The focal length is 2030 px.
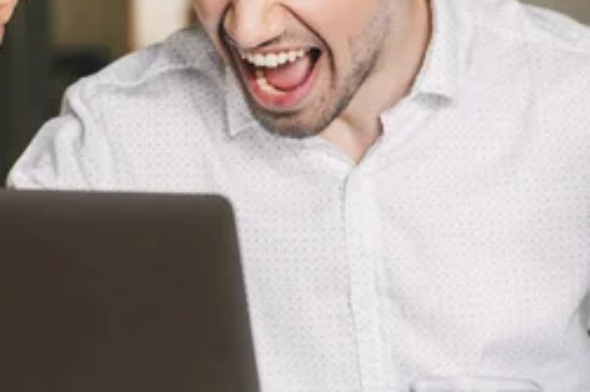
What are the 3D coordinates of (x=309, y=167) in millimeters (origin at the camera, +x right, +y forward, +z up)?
(13, 1873, 26)

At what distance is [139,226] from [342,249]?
0.73 m

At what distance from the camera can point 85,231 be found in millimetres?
1159

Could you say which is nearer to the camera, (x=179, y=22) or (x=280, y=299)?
(x=280, y=299)

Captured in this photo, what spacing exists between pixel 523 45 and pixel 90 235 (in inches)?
34.2

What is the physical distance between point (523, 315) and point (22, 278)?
0.76 metres

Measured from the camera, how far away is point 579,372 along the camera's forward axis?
188 cm

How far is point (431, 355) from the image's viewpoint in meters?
1.84

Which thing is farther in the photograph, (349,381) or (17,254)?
(349,381)

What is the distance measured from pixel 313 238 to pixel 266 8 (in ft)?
0.82

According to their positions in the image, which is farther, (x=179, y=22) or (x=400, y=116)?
(x=179, y=22)

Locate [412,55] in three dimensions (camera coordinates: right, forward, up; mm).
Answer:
(112, 1922, 134)

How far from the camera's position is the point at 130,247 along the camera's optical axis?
1.15 m

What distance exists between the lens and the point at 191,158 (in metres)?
1.93

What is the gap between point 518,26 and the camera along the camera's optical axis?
1956 millimetres

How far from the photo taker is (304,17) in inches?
69.1

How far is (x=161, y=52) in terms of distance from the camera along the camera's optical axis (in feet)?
6.48

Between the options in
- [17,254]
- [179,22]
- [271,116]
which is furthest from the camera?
[179,22]

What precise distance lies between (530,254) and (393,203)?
0.44ft

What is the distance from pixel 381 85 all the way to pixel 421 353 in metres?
0.26

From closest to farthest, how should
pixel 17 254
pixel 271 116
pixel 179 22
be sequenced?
1. pixel 17 254
2. pixel 271 116
3. pixel 179 22

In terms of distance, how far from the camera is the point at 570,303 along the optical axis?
1867 millimetres

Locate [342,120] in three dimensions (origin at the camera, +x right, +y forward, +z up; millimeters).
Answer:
(44, 1914, 71)
